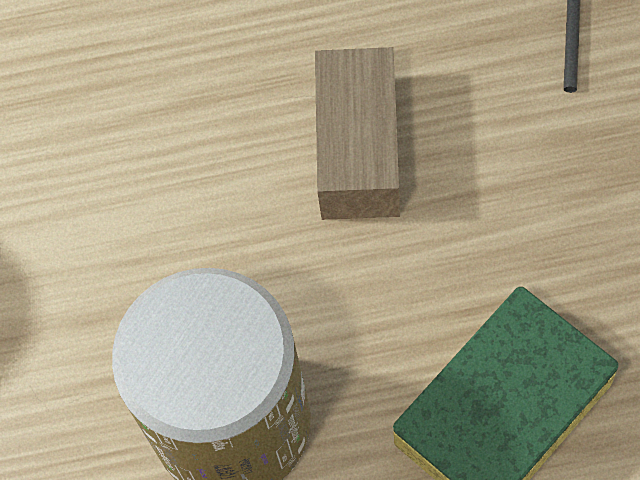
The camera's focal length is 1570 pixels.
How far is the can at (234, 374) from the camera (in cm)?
62.8
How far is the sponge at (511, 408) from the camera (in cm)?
69.9
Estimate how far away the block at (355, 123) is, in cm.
76.6
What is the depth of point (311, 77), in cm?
79.8
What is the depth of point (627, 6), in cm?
80.3
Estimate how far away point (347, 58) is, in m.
0.76
